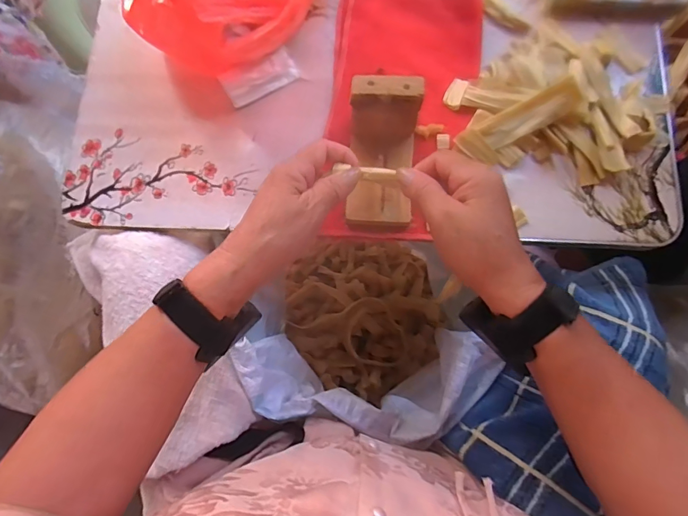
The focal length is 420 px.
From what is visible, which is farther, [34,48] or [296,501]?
[34,48]

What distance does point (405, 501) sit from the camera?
26.3cm

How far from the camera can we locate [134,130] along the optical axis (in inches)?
17.47

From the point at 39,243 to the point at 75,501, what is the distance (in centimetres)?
46.4

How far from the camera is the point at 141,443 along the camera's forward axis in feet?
0.923

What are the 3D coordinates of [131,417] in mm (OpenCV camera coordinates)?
(-138, 104, 275)

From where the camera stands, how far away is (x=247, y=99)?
43.7 centimetres

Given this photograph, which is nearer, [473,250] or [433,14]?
[473,250]

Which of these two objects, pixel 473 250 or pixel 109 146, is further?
pixel 109 146

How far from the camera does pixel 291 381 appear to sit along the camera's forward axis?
46.4cm

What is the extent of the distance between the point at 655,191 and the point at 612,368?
0.745 ft

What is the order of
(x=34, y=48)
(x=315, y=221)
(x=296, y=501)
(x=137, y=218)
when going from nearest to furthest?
(x=296, y=501) → (x=315, y=221) → (x=137, y=218) → (x=34, y=48)

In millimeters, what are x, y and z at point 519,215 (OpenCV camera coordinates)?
(164, -39, 395)

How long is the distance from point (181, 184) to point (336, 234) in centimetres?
17.0

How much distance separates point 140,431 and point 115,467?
0.95 inches

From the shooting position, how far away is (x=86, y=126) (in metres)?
0.448

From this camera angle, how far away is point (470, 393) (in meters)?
0.450

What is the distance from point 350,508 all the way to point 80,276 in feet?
1.632

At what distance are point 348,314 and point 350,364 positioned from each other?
2.87 inches

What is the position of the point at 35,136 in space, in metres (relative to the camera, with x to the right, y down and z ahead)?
(-0.436, -0.172, 0.599)

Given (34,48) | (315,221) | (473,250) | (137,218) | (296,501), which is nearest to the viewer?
(296,501)

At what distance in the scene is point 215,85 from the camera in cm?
44.1

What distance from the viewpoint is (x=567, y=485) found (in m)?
0.366
